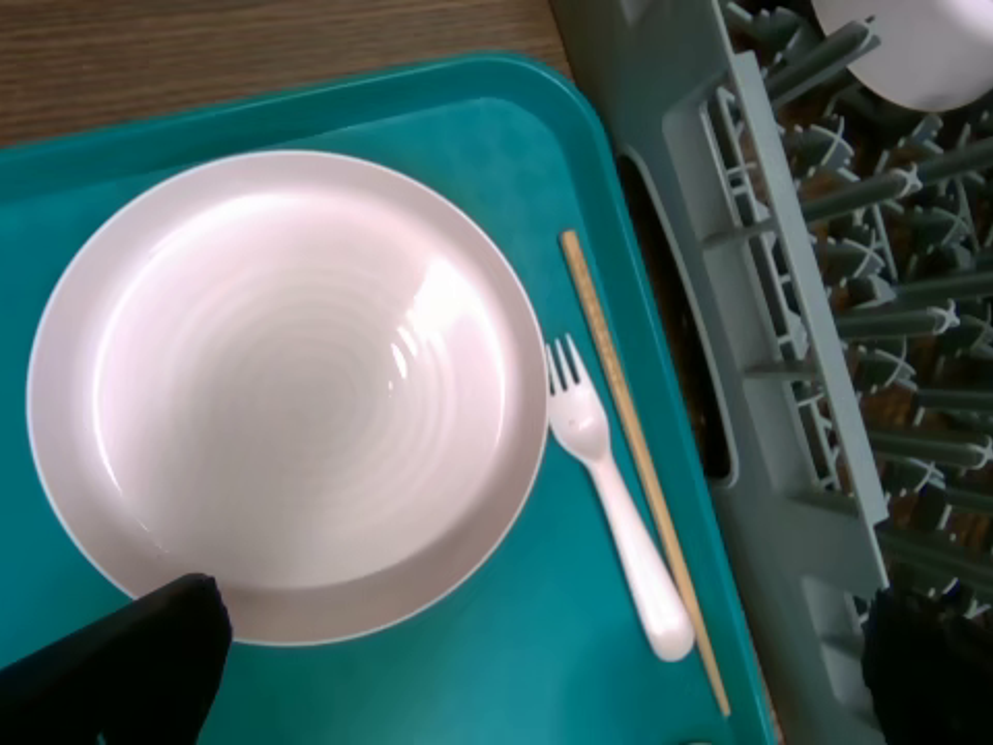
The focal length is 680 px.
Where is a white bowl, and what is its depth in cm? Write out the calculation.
Pixel: (286, 379)
Endpoints: (52, 297), (529, 492)
Size in the image = sqrt((529 - 52)^2 + (492 - 297)^2) = 515 px
True size: about 18.5 cm
Distance = focal length * true size / size in the image = 680 * 18.5 / 515 = 24.4 cm
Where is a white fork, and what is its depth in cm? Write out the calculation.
Pixel: (580, 427)
Endpoints: (547, 345), (675, 660)
Size in the image = sqrt((675 - 547)^2 + (660 - 345)^2) = 340 px
True size: about 15.5 cm
Distance = focal length * true size / size in the image = 680 * 15.5 / 340 = 31.0 cm
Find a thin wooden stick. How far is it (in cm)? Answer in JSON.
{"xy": [576, 257], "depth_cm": 29.2}
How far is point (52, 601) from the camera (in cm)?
25.0
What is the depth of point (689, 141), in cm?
24.7
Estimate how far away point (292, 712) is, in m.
0.272
